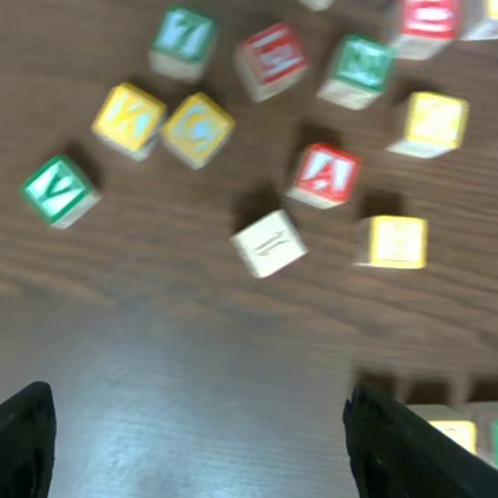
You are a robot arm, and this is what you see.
Camera view: the pale block near x=270, y=242 left or right of the gripper?
A. left
B. right
B
What's the fingertip-to-target distance if the target is the green block near x=58, y=190?
A. 421mm
B. 91mm
C. 196mm
C
From where this photo was taken, how far away is the pale block near x=270, y=242?
A. 263mm
B. 140mm
A
